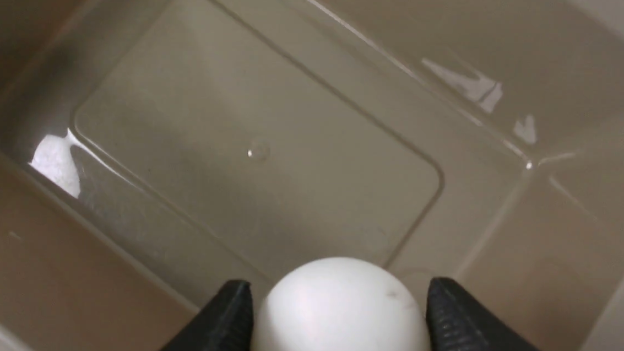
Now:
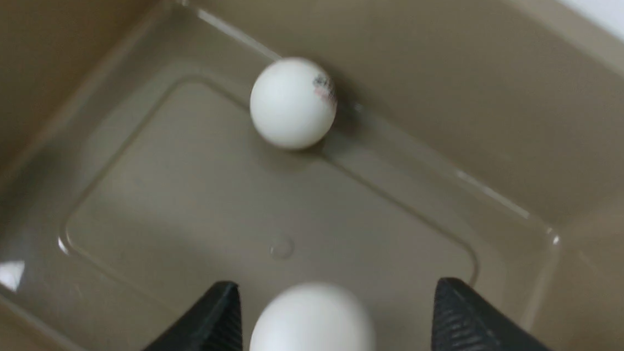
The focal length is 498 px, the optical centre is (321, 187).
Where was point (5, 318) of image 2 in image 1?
[27, 188]
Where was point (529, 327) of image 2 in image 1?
[484, 244]
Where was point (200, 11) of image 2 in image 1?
out of view
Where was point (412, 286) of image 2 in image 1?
[376, 196]
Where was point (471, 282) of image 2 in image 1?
[434, 197]
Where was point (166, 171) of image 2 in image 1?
[162, 74]
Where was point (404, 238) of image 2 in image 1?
[375, 152]
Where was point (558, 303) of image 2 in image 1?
[517, 225]
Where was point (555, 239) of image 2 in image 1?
[528, 164]
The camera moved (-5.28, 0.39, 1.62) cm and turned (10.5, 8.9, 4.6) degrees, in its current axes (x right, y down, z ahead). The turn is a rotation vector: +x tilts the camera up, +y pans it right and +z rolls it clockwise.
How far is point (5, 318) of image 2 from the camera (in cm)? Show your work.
Same point in image 1: (27, 188)
Lens distortion: small
Without the rotation = (27, 188) rotated by (-10.5, -8.9, -4.6) degrees = (-93, 317)
Disparity in x = -93 − 5 = -98 px
Pixels from centre = -93 − 321 = -414 px
Depth = (focal length × move right − pixels from centre × move ahead) / disparity = (498 × (-5.28) − (-414) × 1.62) / (-98) = (-2629.44 − (-670.68)) / (-98) = -1958.76 / (-98) = 20.0 cm
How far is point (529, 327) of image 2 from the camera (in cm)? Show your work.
Same point in image 1: (484, 244)
Lens distortion: small
Without the rotation = (484, 244) rotated by (-10.5, -8.9, -4.6) degrees = (414, 325)
Disparity in x = 414 − 529 = -115 px
Pixels from centre = 414 − 321 = 93 px
Depth = (focal length × move right − pixels from centre × move ahead) / disparity = (498 × (-5.28) − 93 × 1.62) / (-115) = (-2629.44 − 150.66) / (-115) = -2780.1 / (-115) = 24.2 cm
